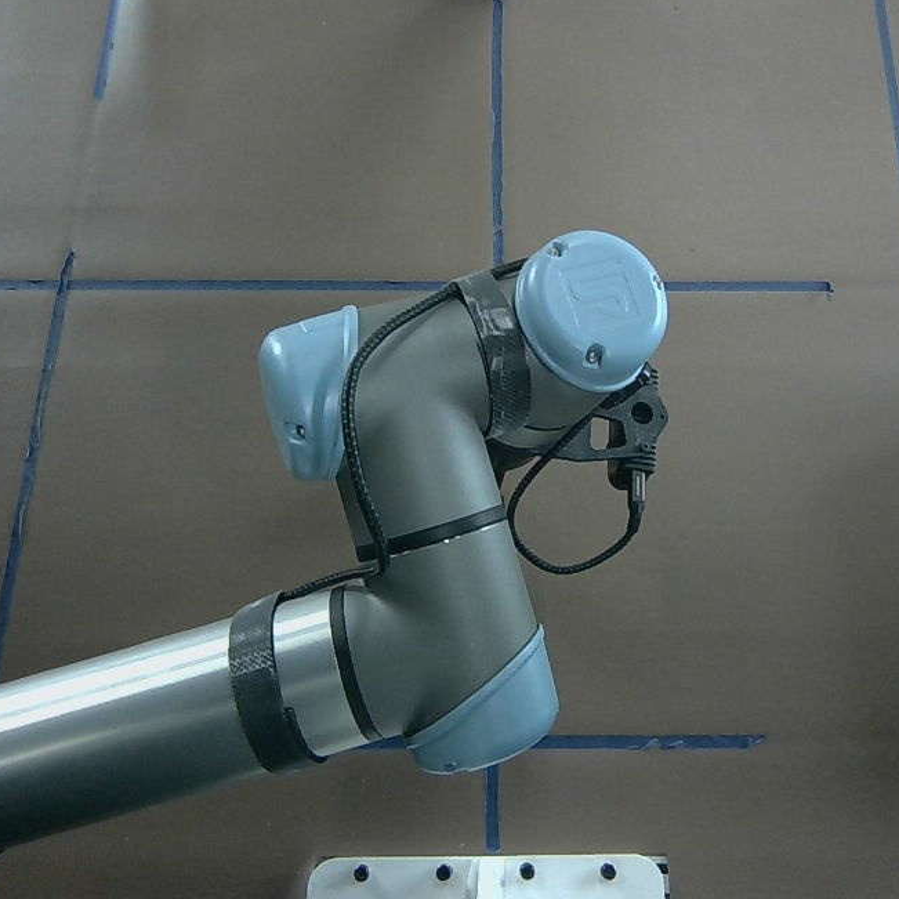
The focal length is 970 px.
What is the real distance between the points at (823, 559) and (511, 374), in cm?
45.8
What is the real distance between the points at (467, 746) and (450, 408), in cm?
15.3
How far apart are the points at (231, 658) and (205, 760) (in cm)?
4.7
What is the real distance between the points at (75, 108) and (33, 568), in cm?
46.7
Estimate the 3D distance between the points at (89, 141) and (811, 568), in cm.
78.5
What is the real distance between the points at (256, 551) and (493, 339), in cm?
43.7
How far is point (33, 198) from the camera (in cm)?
93.1
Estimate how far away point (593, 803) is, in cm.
73.9
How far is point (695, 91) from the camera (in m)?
0.980
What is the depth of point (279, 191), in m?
0.932
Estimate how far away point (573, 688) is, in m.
0.770
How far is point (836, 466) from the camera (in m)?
0.836
